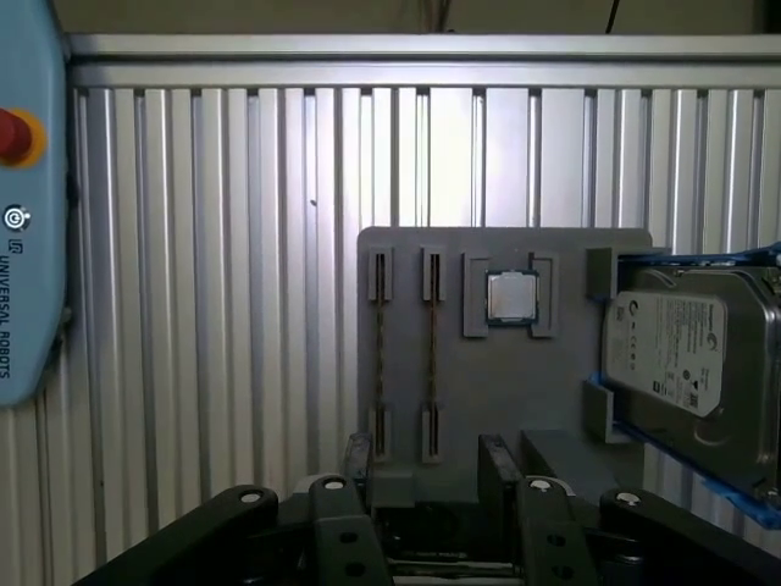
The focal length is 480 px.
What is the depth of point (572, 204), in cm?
34.0
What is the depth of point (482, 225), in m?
0.341
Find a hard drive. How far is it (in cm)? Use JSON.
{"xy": [692, 326], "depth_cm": 24.0}
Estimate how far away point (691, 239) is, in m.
0.343
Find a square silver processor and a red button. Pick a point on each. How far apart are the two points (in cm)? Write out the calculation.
Square silver processor: pixel (510, 287), depth ~ 32.5 cm
Red button: pixel (15, 131), depth ~ 28.3 cm
Offset across the image ~ 31.7 cm
Depth offset = 32.5 - 28.3 = 4.2 cm
Distance = sqrt(offset across the image**2 + depth offset**2) = sqrt(31.7**2 + 4.2**2) = 32.0 cm
